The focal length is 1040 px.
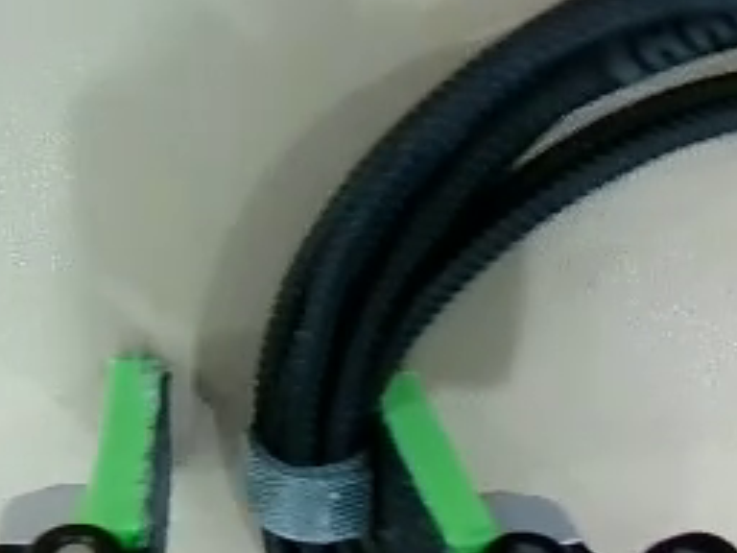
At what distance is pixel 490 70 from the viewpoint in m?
0.12

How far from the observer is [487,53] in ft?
0.40

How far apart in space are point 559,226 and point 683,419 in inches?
1.60

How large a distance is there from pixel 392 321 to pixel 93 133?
4.7cm

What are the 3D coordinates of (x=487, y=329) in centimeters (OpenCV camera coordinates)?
(1.7, 0.8, 15.0)

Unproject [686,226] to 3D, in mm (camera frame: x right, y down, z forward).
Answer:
(45, -6, 144)

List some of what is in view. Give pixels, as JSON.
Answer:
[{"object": "loose cable coil", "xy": [672, 277]}]

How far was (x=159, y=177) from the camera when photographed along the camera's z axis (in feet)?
0.45

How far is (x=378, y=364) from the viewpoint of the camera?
5.39 inches

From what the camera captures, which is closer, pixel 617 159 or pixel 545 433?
pixel 617 159

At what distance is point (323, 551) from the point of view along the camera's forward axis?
14.7cm

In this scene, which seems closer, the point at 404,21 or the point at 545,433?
the point at 404,21

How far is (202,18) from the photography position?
0.421 ft

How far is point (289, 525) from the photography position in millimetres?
140

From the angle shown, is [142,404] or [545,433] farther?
[545,433]

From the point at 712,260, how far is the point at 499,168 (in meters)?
0.04

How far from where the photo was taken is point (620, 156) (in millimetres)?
130

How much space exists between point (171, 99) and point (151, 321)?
34 millimetres
